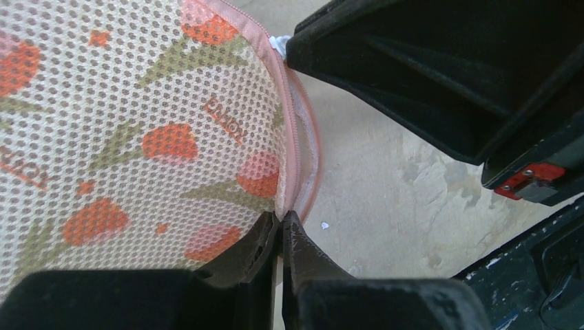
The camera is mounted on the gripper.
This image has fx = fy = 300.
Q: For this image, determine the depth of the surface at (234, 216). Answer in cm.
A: About 14.5 centimetres
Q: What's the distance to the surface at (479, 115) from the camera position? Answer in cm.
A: About 9.3 centimetres
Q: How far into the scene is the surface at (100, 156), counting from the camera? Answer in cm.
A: About 11.8 centimetres
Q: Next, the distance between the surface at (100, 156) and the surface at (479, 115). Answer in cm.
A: About 13.9 centimetres
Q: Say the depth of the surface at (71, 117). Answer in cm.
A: About 11.3 centimetres
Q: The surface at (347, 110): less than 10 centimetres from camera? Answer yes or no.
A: No
